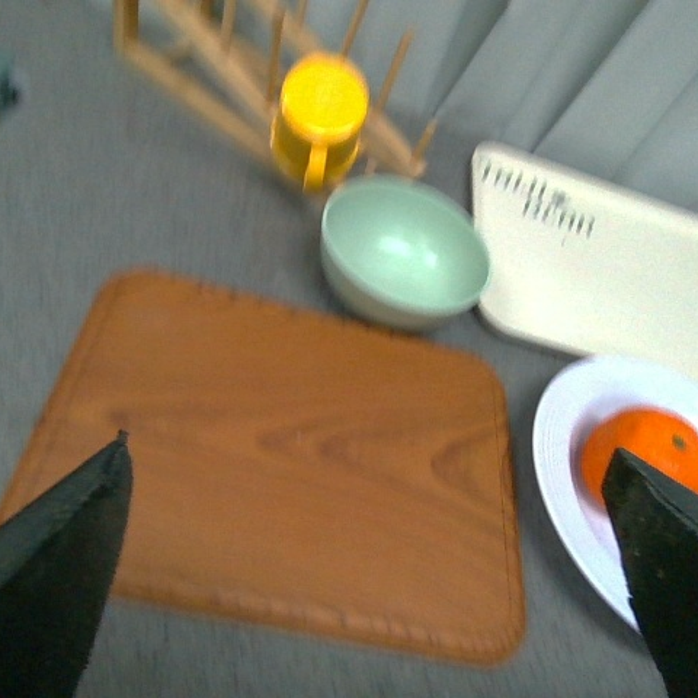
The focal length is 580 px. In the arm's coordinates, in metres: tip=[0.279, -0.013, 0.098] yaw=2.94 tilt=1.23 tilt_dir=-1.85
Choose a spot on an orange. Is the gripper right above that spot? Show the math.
Orange: at (653, 435)
Going straight down, the gripper lands: below the image
Gap right in the image ≈ 0.260 m
Gap up in the image ≈ 0.152 m
Image right, in the arm's axes = (cos(yaw), sin(yaw)) = (cos(2.94), sin(2.94)) = (-0.980, 0.200)
Image up, in the arm's axes = (-sin(yaw), cos(yaw)) = (-0.200, -0.980)
Move = gap right · image right + gap up · image up = 0.260 · (-0.980, 0.200) + 0.152 · (-0.200, -0.980) = (-0.285, -0.097) m
Target = tip + move = (0.279, -0.013) + (-0.285, -0.097) = (-0.006, -0.110) m
Length of the move = √((-0.285)² + (-0.097)²) = 0.301 m
Lined up (within 0.02 m)? 0.301 ≥ 0.02, so no
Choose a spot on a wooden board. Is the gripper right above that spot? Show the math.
Wooden board: at (325, 490)
Going straight down, the gripper lands: below the image
Gap right in the image ≈ 0.053 m
Gap up in the image ≈ 0.112 m
Image right, in the arm's axes = (cos(yaw), sin(yaw)) = (cos(2.94), sin(2.94)) = (-0.980, 0.200)
Image up, in the arm's axes = (-sin(yaw), cos(yaw)) = (-0.200, -0.980)
Move = gap right · image right + gap up · image up = 0.053 · (-0.980, 0.200) + 0.112 · (-0.200, -0.980) = (-0.074, -0.099) m
Target = tip + move = (0.279, -0.013) + (-0.074, -0.099) = (0.205, -0.112) m
Length of the move = √((-0.074)² + (-0.099)²) = 0.124 m
Lined up (within 0.02 m)? 0.124 ≥ 0.02, so no
